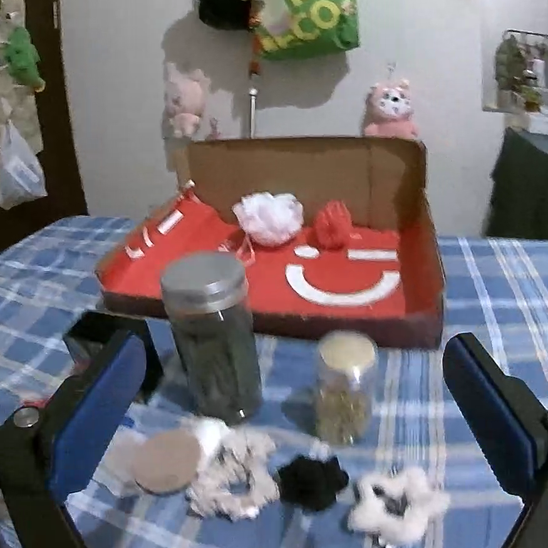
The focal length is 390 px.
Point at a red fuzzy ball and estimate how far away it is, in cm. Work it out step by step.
Position in the image: (331, 225)
Edges: (333, 200), (333, 249)
Size in the image = 249 − 200 = 49 px
True size ≈ 6.5 cm
Depth = focal length × true size ÷ size in the image = 390 × 6.5 ÷ 49 = 51.7 cm
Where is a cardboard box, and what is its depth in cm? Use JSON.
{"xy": [380, 177], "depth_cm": 53.5}
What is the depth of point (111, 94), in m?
1.49
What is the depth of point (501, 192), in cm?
122.5
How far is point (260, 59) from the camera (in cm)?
130.3
